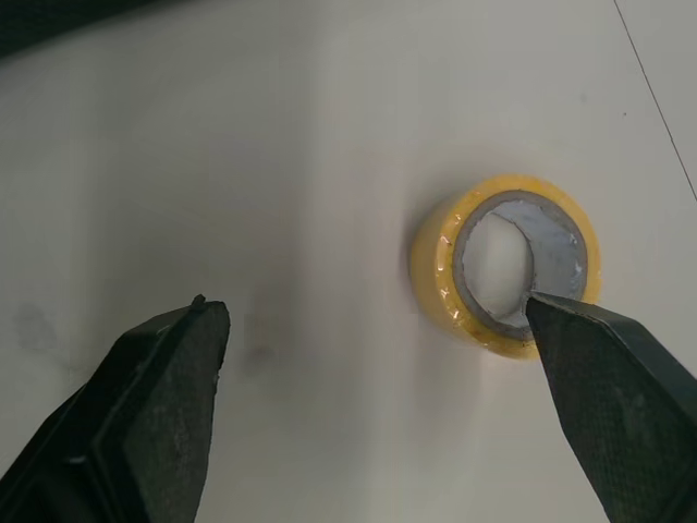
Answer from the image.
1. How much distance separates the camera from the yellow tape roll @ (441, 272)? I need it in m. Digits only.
0.105
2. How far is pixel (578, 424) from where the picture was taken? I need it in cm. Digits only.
7.7
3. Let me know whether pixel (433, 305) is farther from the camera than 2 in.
yes
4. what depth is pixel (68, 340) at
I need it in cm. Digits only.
10.0
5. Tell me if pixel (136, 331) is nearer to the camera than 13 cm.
yes
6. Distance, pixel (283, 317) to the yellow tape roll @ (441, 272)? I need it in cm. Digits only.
4.2
